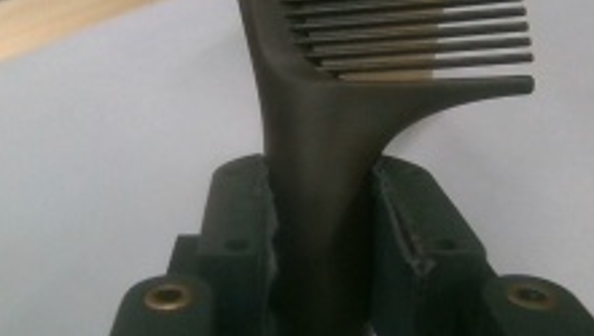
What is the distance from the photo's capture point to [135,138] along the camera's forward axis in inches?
11.33

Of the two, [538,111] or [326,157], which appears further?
[538,111]

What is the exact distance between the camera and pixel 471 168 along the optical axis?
304mm

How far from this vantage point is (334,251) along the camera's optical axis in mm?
83

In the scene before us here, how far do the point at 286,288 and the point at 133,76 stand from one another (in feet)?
0.871

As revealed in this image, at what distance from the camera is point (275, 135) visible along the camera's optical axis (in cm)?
8.6

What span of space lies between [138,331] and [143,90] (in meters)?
0.272

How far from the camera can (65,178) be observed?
262mm

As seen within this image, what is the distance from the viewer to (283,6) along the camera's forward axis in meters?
0.089

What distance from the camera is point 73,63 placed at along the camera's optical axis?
0.327m

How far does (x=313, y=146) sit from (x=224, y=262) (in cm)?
2.2

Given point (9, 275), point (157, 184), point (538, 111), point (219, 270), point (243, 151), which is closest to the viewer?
point (219, 270)

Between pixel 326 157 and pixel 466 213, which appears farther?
pixel 466 213

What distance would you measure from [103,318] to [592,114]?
0.968 feet

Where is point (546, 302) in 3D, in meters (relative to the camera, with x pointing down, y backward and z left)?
(0.015, -0.067, -0.028)

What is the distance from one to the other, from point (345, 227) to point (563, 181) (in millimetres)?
256

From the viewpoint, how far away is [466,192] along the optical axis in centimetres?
29.1

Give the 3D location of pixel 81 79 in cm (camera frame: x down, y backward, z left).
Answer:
(-4.9, -31.7, 12.0)

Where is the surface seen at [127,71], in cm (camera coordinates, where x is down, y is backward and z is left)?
(-5.5, -32.7, 9.7)

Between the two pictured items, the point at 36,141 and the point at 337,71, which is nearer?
the point at 337,71

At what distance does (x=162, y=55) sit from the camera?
343mm

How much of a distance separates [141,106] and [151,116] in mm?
12

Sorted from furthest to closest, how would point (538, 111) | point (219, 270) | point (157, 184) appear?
1. point (538, 111)
2. point (157, 184)
3. point (219, 270)
